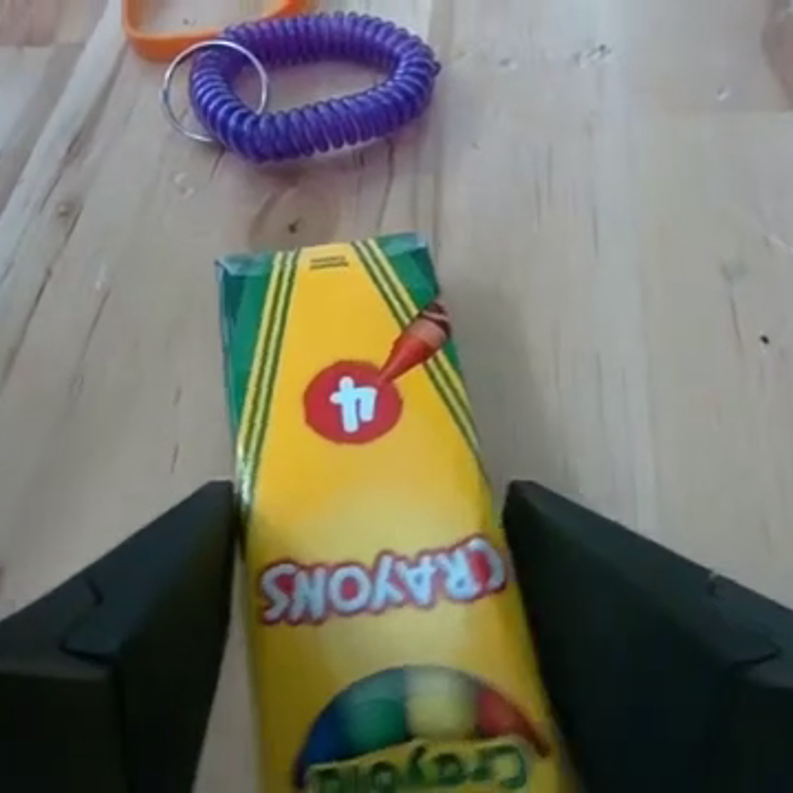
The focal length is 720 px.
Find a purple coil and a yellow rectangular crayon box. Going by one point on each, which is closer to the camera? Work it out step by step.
Purple coil: at (338, 122), depth ≈ 16.1 cm
Yellow rectangular crayon box: at (397, 686), depth ≈ 8.3 cm
Comparison: 8.3 < 16.1
Closer: yellow rectangular crayon box
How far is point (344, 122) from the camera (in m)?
0.161
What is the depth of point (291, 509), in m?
0.096
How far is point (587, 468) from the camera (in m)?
0.125
